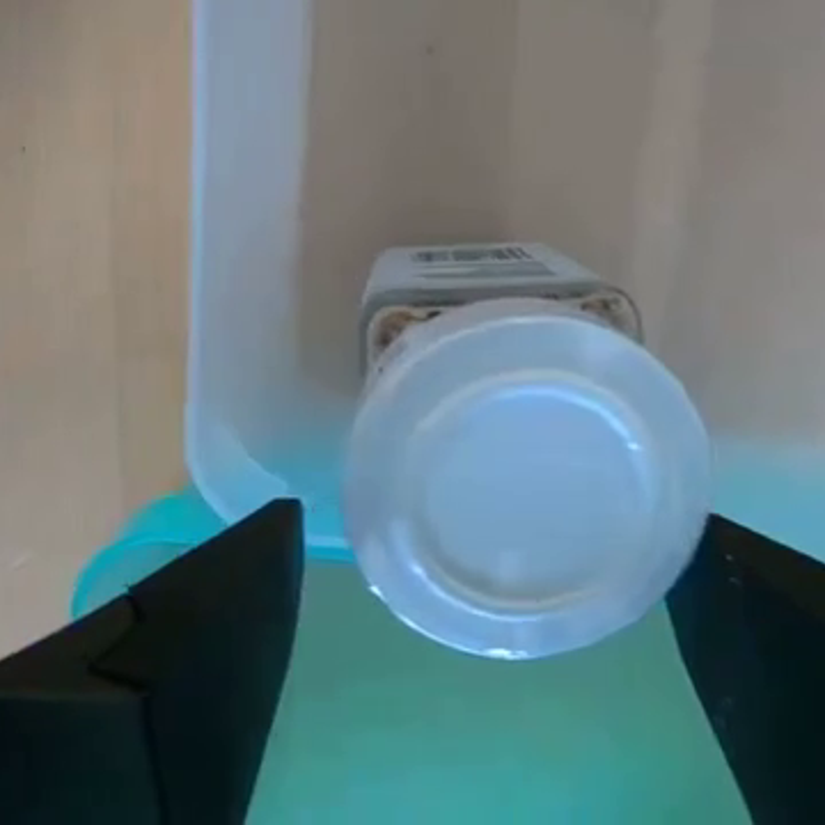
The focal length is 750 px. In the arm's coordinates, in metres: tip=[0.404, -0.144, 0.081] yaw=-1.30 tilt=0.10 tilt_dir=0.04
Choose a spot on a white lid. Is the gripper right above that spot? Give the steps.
White lid: at (525, 466)
Spot straight below the gripper: (491, 534)
Error right in the image ≈ 0.002 m
Error up in the image ≈ 0.017 m
Image right, in the arm's axes = (cos(yaw), sin(yaw)) = (cos(-1.30), sin(-1.30)) = (0.267, -0.964)
Image up, in the arm's axes = (-sin(yaw), cos(yaw)) = (0.964, 0.267)
Move = error right * image right + error up * image up = 0.002 * (0.267, -0.964) + 0.017 * (0.964, 0.267) = (0.017, 0.003) m
Goal = tip + move = (0.404, -0.144) + (0.017, 0.003) = (0.421, -0.141) m
Distance to move = sqrt(0.017^2 + 0.003^2) = 0.017 m
Lined up (within 0.02 m)? 0.017 < 0.02, so yes
